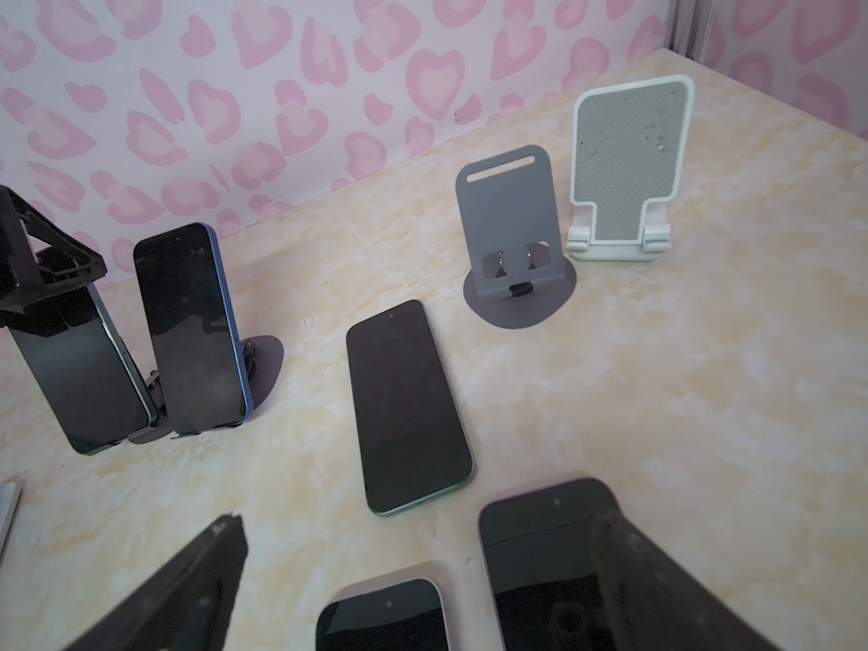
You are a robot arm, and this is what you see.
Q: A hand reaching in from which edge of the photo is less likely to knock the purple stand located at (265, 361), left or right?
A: right
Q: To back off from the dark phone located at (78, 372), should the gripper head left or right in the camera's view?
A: right
